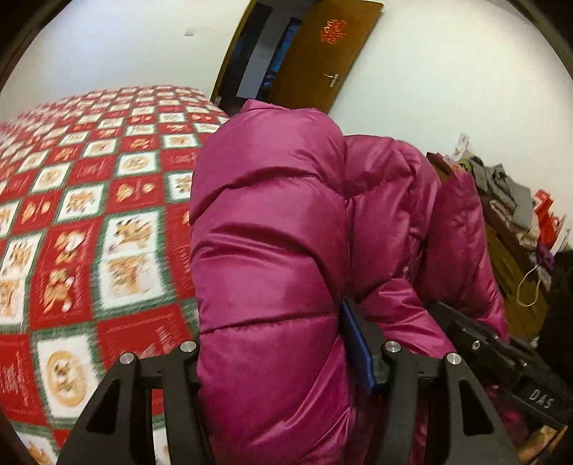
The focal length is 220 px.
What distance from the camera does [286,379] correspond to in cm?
7.0

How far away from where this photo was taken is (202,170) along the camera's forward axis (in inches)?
4.40

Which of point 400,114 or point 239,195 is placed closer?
point 239,195

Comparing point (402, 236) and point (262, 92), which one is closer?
point (402, 236)

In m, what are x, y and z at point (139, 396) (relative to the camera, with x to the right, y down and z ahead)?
(-0.050, 0.051, 0.048)

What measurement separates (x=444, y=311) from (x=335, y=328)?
0.208 feet

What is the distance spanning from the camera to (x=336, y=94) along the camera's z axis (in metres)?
1.76

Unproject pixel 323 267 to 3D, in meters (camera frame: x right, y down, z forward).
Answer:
(0.014, 0.009, 0.090)

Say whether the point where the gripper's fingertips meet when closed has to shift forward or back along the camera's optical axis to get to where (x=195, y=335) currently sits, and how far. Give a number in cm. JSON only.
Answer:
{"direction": "forward", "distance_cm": 5.1}

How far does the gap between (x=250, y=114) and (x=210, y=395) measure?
0.462 feet

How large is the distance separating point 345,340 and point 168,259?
0.21m

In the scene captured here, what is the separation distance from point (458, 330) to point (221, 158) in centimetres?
15.3

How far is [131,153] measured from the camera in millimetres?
330

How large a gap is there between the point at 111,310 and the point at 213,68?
234.7cm

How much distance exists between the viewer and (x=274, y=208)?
0.294ft

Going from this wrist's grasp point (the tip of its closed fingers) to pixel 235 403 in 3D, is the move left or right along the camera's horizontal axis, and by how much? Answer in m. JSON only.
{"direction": "left", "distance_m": 0.018}

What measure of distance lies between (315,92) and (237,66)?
214.6 cm

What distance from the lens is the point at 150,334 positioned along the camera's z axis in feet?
0.54

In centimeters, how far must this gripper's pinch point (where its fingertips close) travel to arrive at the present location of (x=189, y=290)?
13.2

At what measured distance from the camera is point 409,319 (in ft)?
0.32

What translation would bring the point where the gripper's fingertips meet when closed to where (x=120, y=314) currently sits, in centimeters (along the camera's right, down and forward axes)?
(-16.1, 3.1, 2.9)

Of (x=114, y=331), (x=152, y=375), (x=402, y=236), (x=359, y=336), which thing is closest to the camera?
(x=152, y=375)

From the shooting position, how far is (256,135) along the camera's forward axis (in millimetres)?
105

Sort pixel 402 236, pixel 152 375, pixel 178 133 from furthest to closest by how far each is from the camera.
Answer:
pixel 178 133 → pixel 402 236 → pixel 152 375

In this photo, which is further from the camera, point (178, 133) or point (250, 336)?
point (178, 133)

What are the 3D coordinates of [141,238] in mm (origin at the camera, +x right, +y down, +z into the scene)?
(-179, -9, 227)

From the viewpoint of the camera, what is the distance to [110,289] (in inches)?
6.69
